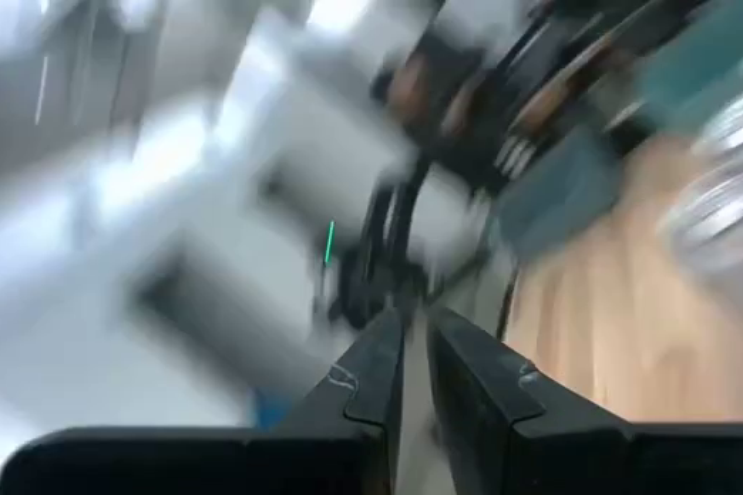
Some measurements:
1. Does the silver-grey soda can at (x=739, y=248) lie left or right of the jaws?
right
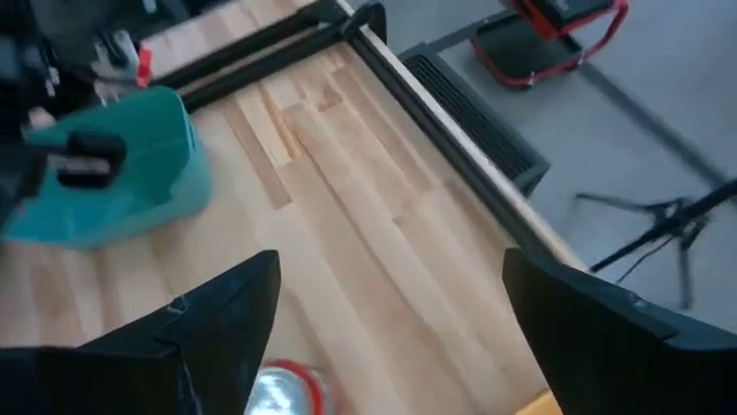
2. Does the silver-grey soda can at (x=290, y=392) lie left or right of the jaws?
left
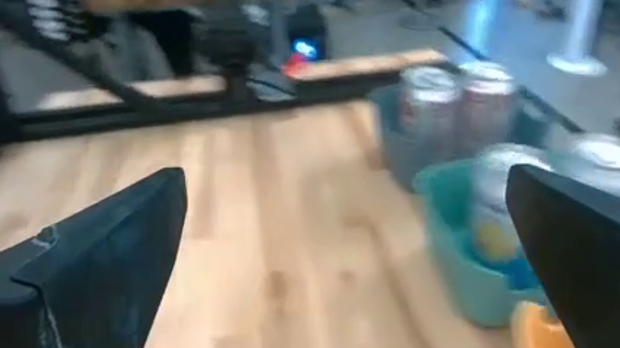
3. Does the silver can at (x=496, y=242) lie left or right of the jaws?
right
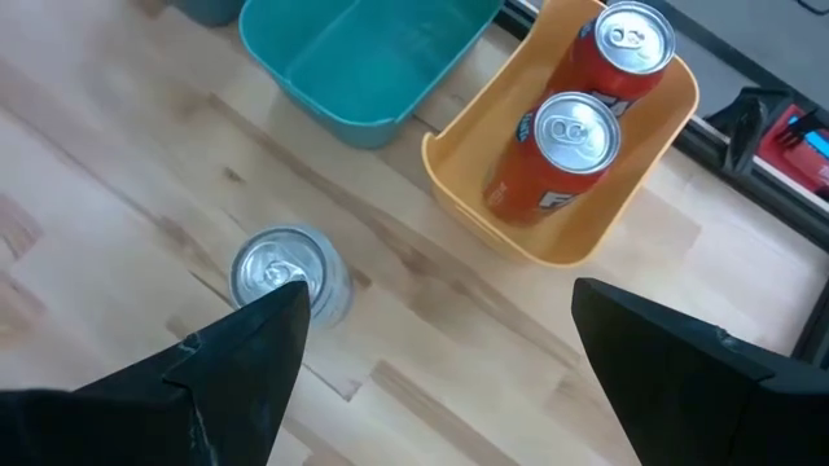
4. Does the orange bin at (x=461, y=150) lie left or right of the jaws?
right
